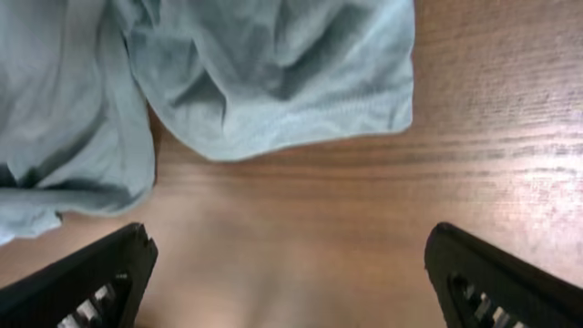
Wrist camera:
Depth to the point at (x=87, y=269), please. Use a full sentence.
In camera coordinates, the point at (x=87, y=269) has a depth of 6.8 cm.

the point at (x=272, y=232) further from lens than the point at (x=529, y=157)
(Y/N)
Y

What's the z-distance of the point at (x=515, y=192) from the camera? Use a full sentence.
The point at (x=515, y=192) sits 14.7 cm from the camera.

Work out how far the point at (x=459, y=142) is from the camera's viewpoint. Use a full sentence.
Relative to the camera, the point at (x=459, y=142) sits at a depth of 14.2 cm.

